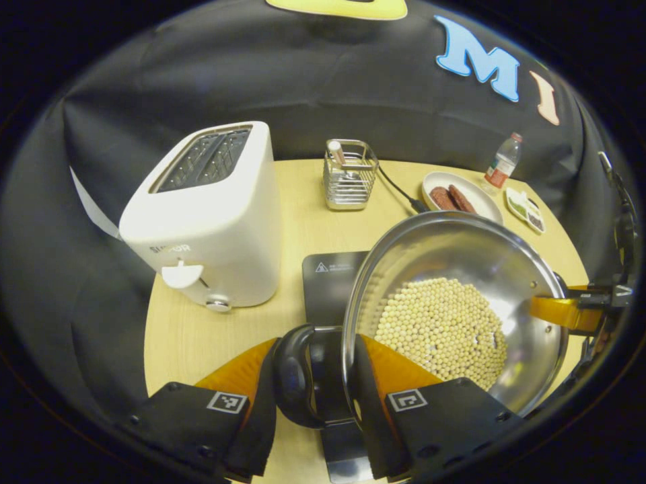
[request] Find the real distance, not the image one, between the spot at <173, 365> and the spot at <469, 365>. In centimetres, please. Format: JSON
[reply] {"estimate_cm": 34.7}
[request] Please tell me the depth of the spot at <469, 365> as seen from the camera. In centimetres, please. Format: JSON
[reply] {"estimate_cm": 15.4}
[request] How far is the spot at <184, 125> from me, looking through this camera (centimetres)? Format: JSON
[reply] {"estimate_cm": 28.0}
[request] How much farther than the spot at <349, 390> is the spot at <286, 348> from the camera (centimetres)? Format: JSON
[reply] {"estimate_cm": 2.7}
